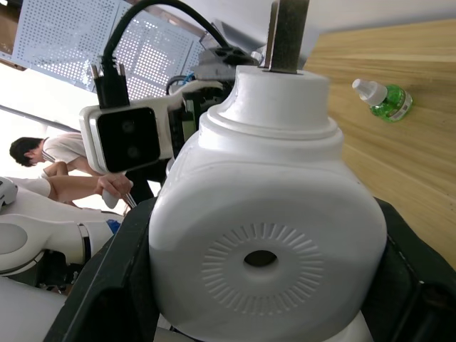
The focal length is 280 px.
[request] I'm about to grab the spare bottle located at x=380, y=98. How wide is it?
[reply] 3.9 cm
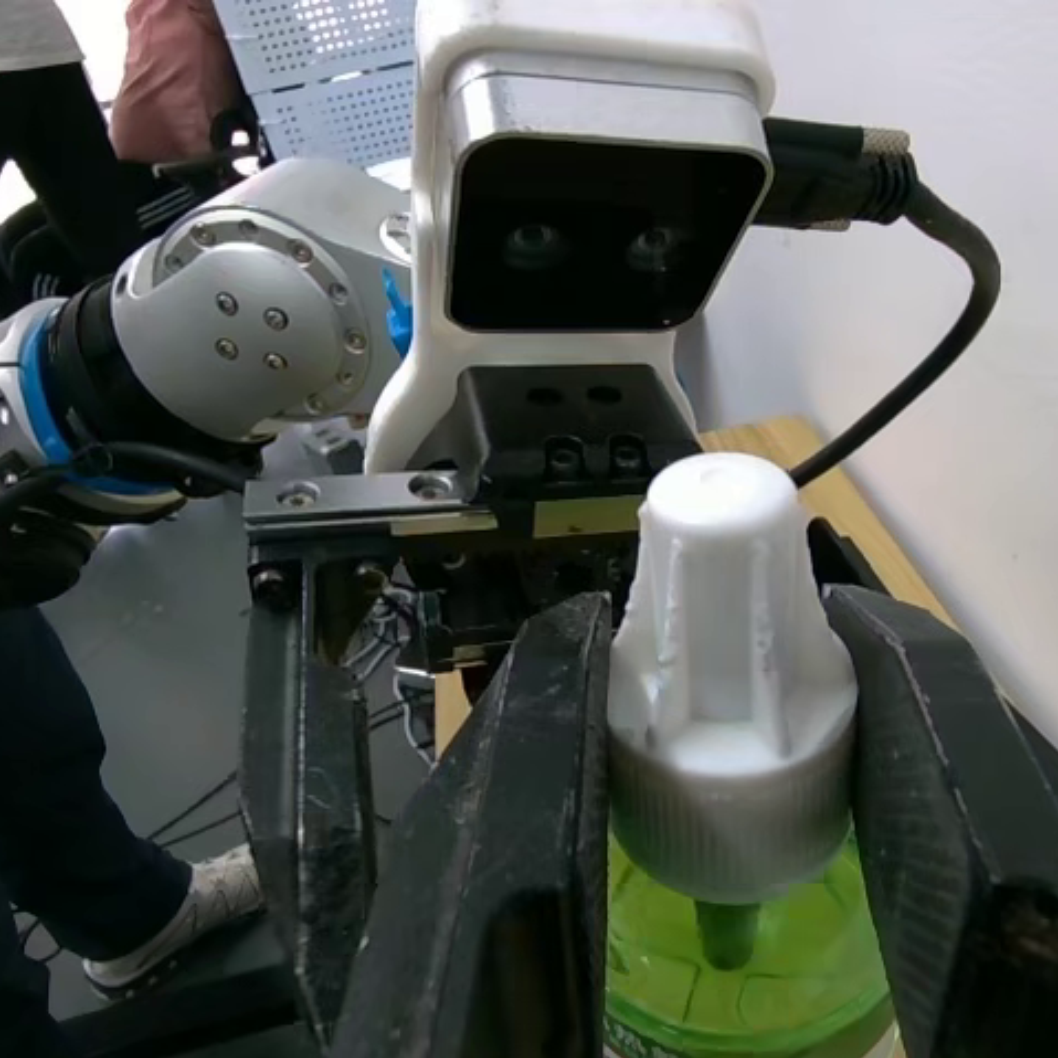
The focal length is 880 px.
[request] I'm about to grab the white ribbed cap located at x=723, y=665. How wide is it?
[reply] 2.4 cm
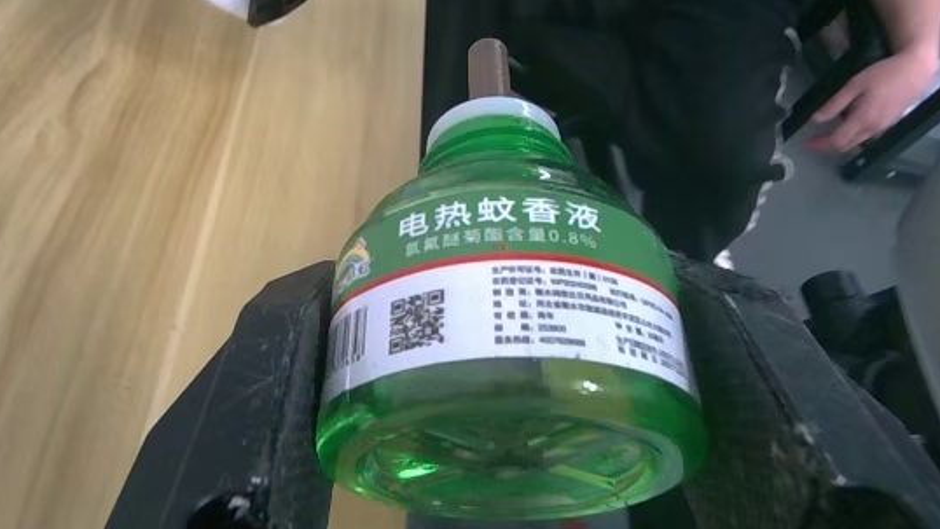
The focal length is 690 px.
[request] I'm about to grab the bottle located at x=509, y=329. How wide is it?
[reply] 3.8 cm
